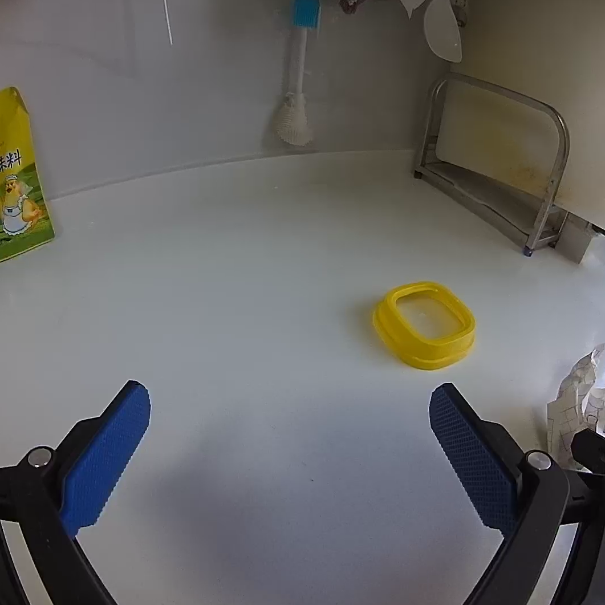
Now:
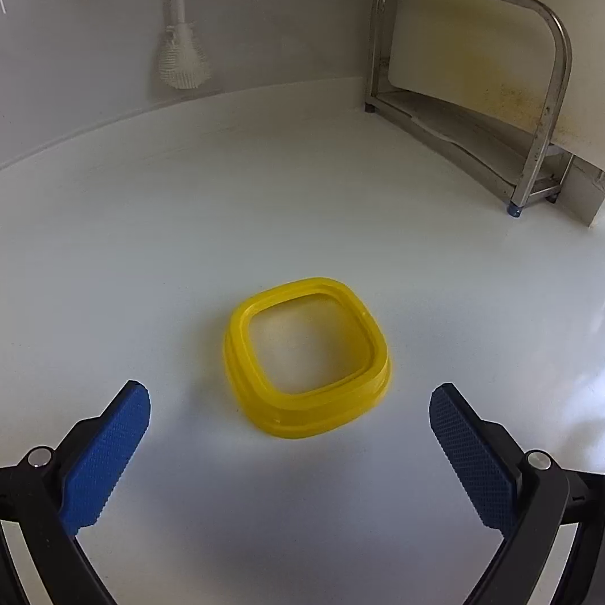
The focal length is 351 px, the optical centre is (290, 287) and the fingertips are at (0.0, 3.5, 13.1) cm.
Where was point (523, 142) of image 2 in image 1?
[534, 204]
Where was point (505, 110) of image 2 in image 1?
[522, 182]
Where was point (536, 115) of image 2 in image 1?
[544, 185]
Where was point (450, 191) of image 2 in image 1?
[478, 237]
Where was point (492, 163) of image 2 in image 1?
[512, 219]
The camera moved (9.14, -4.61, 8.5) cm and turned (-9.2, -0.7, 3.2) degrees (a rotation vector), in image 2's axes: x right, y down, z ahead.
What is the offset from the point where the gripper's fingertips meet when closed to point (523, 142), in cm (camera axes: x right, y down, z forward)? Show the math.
Match in image 1: (534, 204)
Lens distortion: too large to triangulate
Depth by eye ≈ 22.5 cm
Right of the camera ≈ 19.3 cm
Down from the camera ≈ -12.0 cm
Offset = (right, down, depth) - fingertips = (19.3, -12.0, 22.5) - (0.0, 3.5, 13.1) = (19.3, -15.5, 9.4) cm
Between the fingers? no
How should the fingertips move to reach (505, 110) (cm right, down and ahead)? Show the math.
Match in image 1: (522, 182)
Lens distortion: too large to triangulate
Depth by eye ≈ 20.6 cm
Right of the camera ≈ 16.4 cm
Down from the camera ≈ -13.5 cm
Offset = (right, down, depth) - fingertips = (16.4, -13.5, 20.6) - (0.0, 3.5, 13.1) = (16.4, -17.0, 7.5) cm
Between the fingers? no
